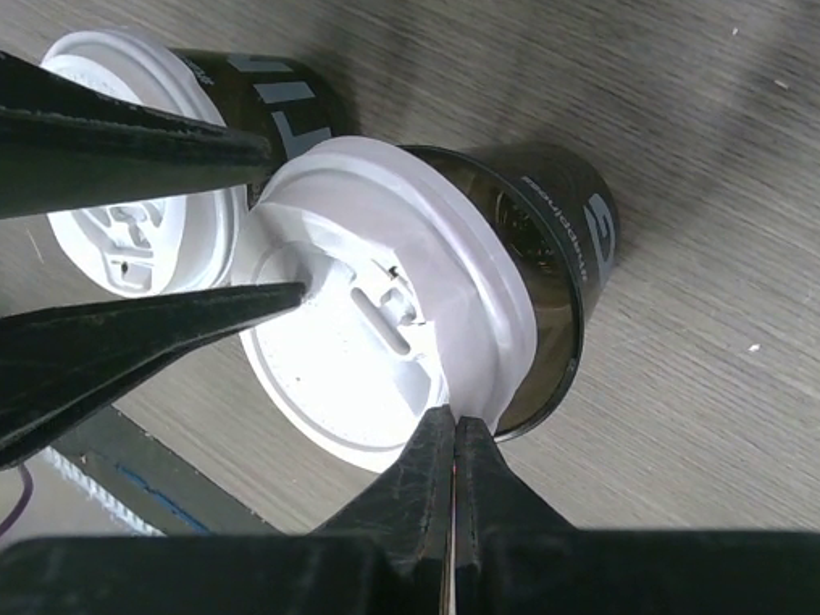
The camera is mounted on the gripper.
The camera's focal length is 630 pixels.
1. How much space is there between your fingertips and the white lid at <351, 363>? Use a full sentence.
Distance from the claw tips to the white lid at <351, 363> is estimated at 33 mm.
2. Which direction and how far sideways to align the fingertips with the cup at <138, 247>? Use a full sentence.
The left-right offset of the cup at <138, 247> with respect to the end effector is 112 mm left.
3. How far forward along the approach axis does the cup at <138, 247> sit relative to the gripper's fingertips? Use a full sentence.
Counting only the direction the gripper points, the cup at <138, 247> is ahead of the jaw tips by 86 mm.
